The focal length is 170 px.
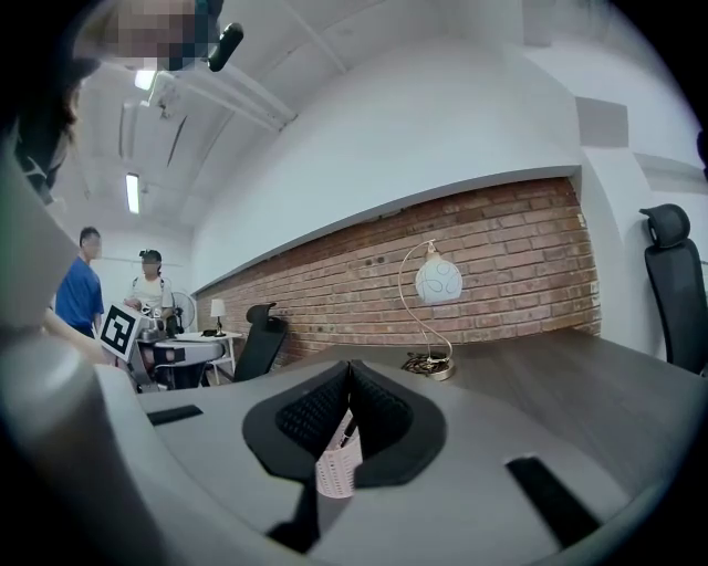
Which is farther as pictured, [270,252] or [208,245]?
[208,245]

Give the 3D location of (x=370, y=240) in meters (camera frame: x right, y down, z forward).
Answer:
(0.085, -0.219, 0.898)

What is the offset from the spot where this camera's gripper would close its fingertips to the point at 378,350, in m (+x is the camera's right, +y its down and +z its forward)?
(0.123, 0.282, 0.644)

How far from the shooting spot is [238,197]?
1.624 metres

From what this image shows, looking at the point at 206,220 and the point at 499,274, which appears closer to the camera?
the point at 499,274

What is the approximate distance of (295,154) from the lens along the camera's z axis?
3.666 ft

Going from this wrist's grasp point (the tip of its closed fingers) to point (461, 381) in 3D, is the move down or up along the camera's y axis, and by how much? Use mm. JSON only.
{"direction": "down", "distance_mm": 223}

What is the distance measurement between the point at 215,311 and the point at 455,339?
1.952 m

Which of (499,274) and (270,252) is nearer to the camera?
(499,274)

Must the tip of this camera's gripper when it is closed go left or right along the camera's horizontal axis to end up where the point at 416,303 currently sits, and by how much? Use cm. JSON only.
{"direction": "right", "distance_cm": 30.0}

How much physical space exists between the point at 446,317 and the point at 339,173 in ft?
3.140

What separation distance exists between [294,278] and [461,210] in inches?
43.89

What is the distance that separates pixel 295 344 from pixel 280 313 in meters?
0.283

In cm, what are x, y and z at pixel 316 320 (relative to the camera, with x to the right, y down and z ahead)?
(-24.4, 25.9, 105.4)

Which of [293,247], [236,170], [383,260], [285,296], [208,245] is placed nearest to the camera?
[383,260]

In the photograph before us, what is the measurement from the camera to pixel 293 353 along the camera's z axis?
115.4 centimetres

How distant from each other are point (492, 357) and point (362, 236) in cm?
82.2

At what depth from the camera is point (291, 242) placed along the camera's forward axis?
106.6 cm

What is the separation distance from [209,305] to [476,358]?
3486mm

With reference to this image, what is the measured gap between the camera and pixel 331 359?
0.697 meters

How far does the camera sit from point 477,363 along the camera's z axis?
1.434ft

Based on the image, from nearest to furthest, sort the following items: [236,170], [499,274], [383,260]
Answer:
[499,274] < [383,260] < [236,170]

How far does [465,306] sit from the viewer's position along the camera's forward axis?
2.119ft

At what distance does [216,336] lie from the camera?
133.1cm

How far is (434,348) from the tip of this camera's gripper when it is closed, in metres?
0.695

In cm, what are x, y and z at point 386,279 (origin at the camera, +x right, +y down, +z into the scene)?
(16.4, -0.6, 83.8)

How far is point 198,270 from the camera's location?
8.251ft
